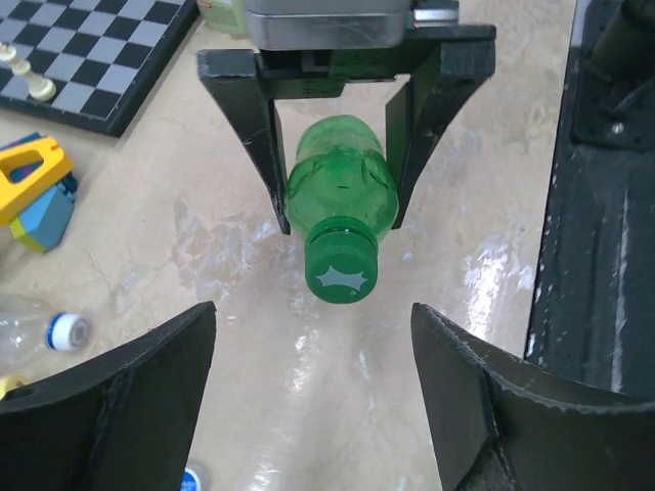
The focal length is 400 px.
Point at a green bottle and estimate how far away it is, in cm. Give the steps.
Location: (342, 194)
Opposite edges: (291, 224), (396, 193)
Span in pixels = sqrt((396 - 291)**2 + (224 - 193)**2) = 109 px
Real span ~ 5.6 cm
Depth = focal length * real span / span in pixels = 400 * 5.6 / 109 = 20.6 cm
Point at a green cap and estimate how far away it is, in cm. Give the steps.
Location: (342, 244)
Opposite edges: (341, 218), (341, 303)
Span in pixels = 303 - 218 = 85 px
Real span ~ 3.5 cm
Depth = focal length * real span / span in pixels = 400 * 3.5 / 85 = 16.5 cm
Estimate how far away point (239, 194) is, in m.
0.388
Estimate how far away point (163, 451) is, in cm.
10.2
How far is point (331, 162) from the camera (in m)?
0.199
